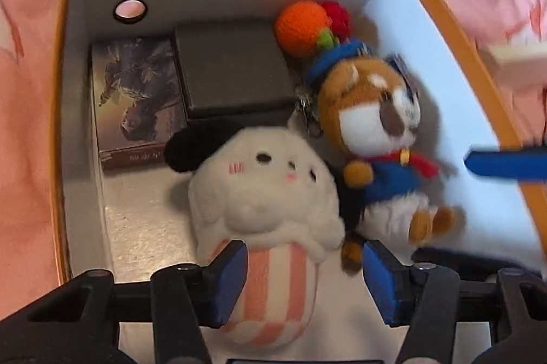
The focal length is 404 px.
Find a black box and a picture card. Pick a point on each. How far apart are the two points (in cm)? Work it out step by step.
Black box: pixel (233, 68), depth ≈ 25.6 cm
Picture card: pixel (136, 107), depth ≈ 23.3 cm
Gap in the image plane ≈ 6.3 cm
Depth gap = 25.6 − 23.3 = 2.3 cm
Total distance = √(gap in the image plane² + depth gap²) = √(6.3² + 2.3²) = 6.7 cm
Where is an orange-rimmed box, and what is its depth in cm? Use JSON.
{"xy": [443, 21], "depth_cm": 23.0}
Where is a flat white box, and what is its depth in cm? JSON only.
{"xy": [535, 58], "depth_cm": 33.0}
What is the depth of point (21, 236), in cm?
17.1
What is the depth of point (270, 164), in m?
0.194
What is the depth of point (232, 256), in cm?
12.6
